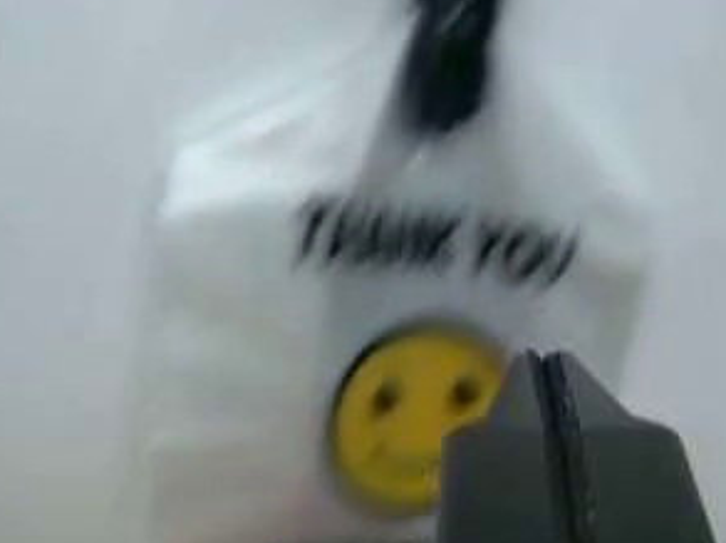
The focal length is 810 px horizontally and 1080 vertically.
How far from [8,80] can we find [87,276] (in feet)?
0.249

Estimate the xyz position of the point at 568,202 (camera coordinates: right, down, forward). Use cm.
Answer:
(12.5, -3.1, 47.9)

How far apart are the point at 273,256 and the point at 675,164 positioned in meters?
0.271

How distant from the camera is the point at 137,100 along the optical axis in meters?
0.424

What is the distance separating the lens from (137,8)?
417mm

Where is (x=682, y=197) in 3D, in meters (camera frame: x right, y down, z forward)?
(0.215, -0.038, 0.525)

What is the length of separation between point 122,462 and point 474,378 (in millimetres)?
203

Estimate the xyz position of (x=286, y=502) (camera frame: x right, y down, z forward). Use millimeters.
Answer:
(-42, 98, 453)

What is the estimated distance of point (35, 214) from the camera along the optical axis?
1.379 ft

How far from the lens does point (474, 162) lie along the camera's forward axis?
469 mm

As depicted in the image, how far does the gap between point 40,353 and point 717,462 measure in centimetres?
46.2

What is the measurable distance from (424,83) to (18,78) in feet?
0.642

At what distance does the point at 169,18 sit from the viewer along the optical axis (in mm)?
422

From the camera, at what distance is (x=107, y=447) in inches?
17.64

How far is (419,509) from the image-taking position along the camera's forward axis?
485mm

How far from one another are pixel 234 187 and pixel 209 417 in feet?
0.297

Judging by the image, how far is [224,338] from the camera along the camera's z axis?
1.407 feet

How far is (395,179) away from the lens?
45.5 centimetres
